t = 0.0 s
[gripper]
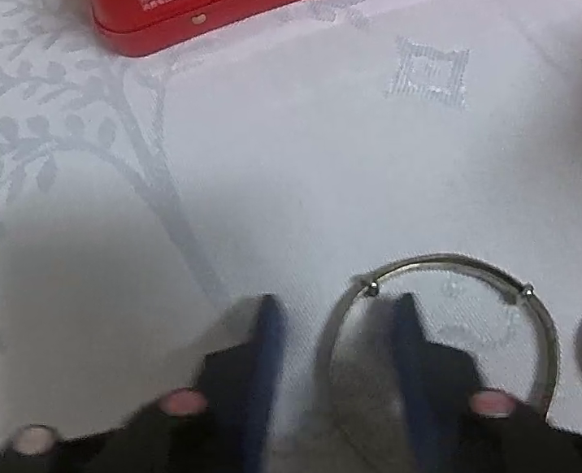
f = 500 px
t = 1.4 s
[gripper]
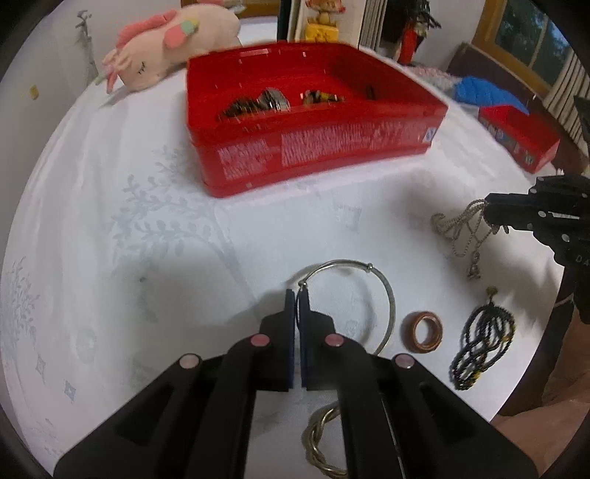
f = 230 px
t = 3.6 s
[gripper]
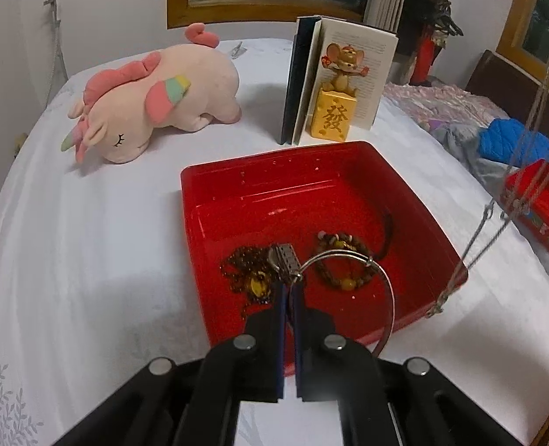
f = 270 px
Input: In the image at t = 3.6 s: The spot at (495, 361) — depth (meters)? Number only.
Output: 0.211
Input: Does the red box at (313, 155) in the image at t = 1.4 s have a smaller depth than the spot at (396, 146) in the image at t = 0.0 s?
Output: No.
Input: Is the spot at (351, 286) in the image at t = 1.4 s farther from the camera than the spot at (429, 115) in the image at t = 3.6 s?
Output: No.
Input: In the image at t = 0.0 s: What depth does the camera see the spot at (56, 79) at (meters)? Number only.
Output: 0.161
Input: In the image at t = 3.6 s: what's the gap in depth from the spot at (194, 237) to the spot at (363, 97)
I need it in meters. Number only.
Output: 0.181
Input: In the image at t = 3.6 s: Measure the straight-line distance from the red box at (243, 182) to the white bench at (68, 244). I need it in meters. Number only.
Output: 0.259
